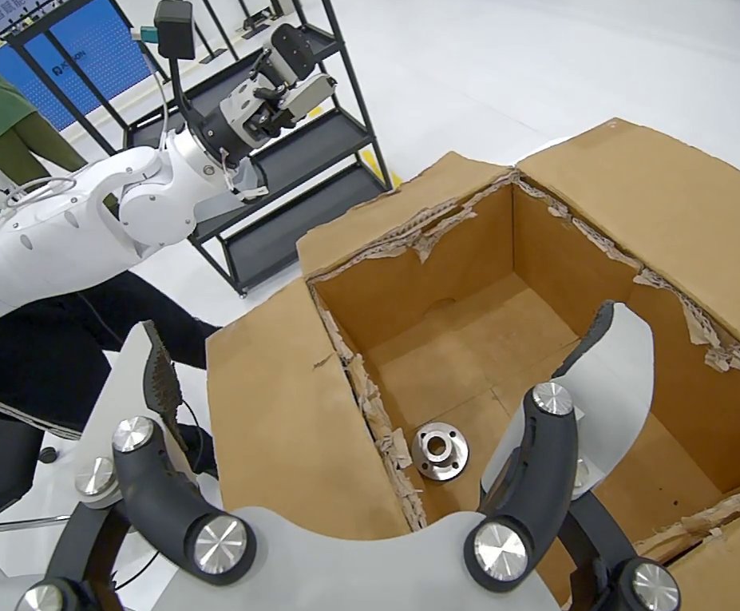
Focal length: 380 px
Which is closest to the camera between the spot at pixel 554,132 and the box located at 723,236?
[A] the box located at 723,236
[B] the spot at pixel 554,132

A

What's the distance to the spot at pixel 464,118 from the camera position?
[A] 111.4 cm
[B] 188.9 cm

B

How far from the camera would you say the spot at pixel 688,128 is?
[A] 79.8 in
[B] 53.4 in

B

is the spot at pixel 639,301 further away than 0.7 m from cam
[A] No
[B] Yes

A

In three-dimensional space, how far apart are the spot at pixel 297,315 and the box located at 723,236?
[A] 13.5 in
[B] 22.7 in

A

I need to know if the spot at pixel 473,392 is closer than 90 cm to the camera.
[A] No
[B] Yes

B

